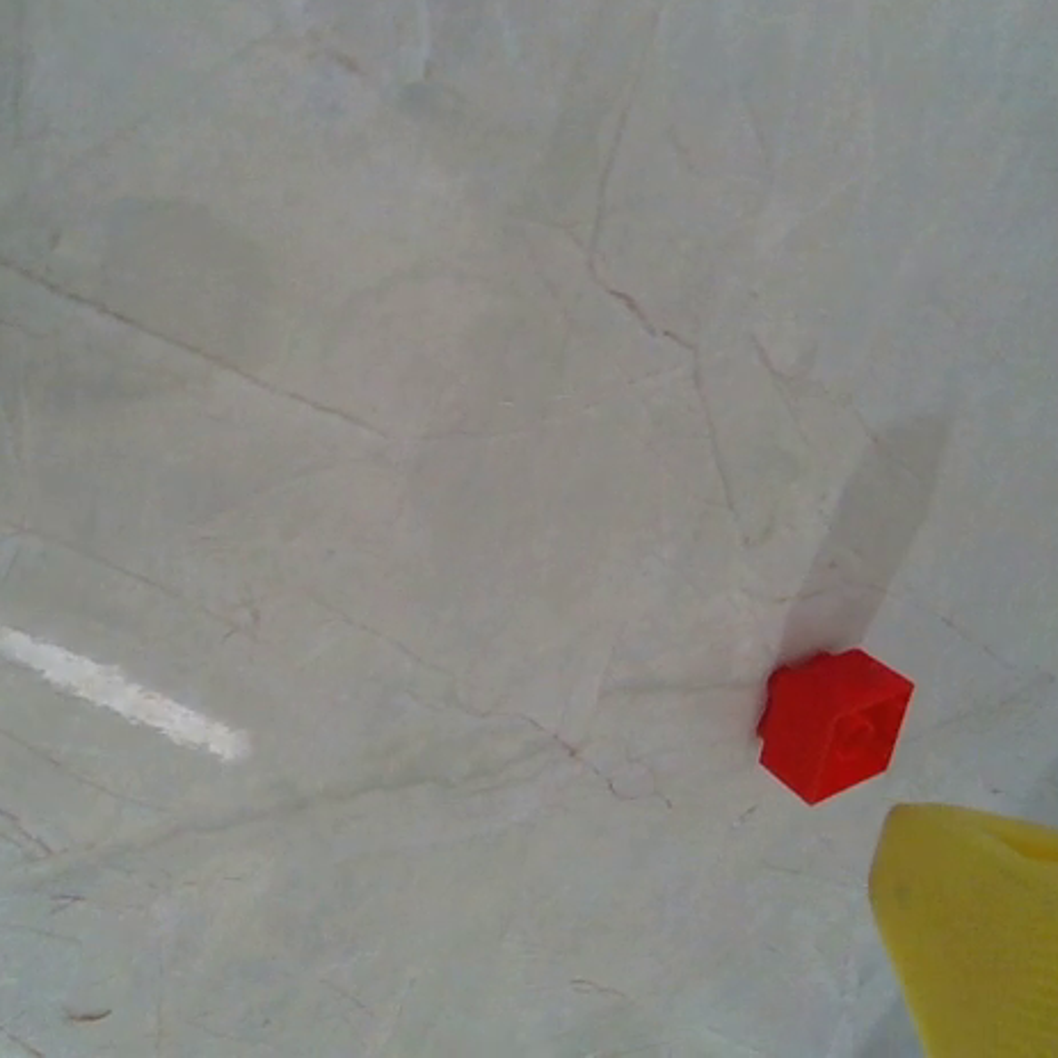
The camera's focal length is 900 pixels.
(1) If air were blown at the white scuff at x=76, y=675 from the photo's middle outward, which way would the white scuff be pushed, left or right? Answer in JSON.
Solution: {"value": "left"}
(2) Does `assert z(the red lego at x=828, y=727) <= z(the white scuff)` pass, with z the distance along the camera's optical axis? Answer in JSON.
Solution: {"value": "no"}
(3) Suppose a coordinate system puts the white scuff at a higher x than the red lego at x=828, y=727. Toward which image side, right or left, does x increase? Answer in JSON.
Solution: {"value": "left"}
